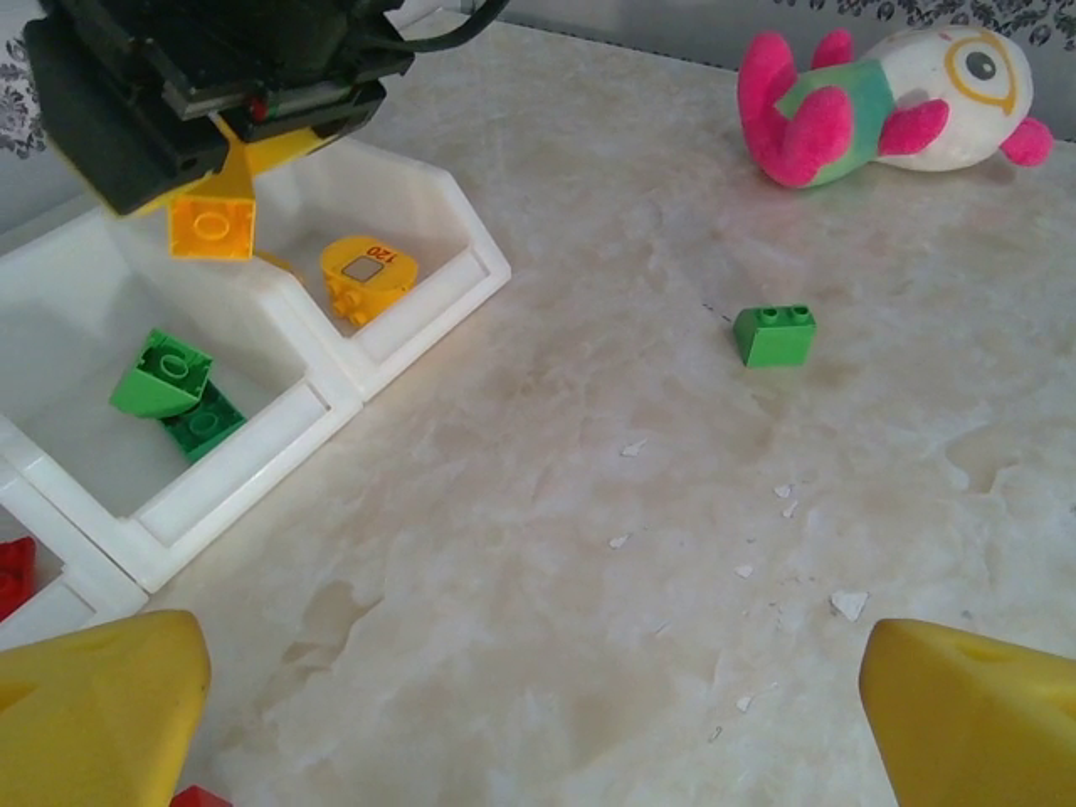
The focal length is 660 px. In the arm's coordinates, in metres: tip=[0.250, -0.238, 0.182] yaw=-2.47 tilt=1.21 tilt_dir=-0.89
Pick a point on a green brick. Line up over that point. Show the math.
Green brick: pixel (199, 429)
Going straight down, the gripper lands: below the image
Gap right in the image ≈ -0.167 m
Gap up in the image ≈ 0.174 m
Image right, in the arm's axes = (cos(yaw), sin(yaw)) = (cos(-2.47), sin(-2.47)) = (-0.783, -0.622)
Image up, in the arm's axes = (-sin(yaw), cos(yaw)) = (0.622, -0.783)
Move = gap right · image right + gap up · image up = -0.167 · (-0.783, -0.622) + 0.174 · (0.622, -0.783) = (0.239, -0.032) m
New position = tip + move = (0.250, -0.238) + (0.239, -0.032) = (0.489, -0.270) m
Distance to move = √(0.239² + (-0.032)²) = 0.241 m
Lined up already (within 0.02 m)? 0.241 ≥ 0.02, so no
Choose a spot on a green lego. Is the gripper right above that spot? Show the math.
Green lego: pixel (775, 337)
Going straight down, the gripper lands: below the image
Gap right in the image ≈ 0.124 m
Gap up in the image ≈ 0.225 m
Image right, in the arm's axes = (cos(yaw), sin(yaw)) = (cos(-2.47), sin(-2.47)) = (-0.783, -0.622)
Image up, in the arm's axes = (-sin(yaw), cos(yaw)) = (0.622, -0.783)
Move = gap right · image right + gap up · image up = 0.124 · (-0.783, -0.622) + 0.225 · (0.622, -0.783) = (0.043, -0.253) m
New position = tip + move = (0.250, -0.238) + (0.043, -0.253) = (0.293, -0.491) m
Distance to move = √(0.043² + (-0.253)²) = 0.257 m
Lined up (within 0.02 m)? 0.257 ≥ 0.02, so no
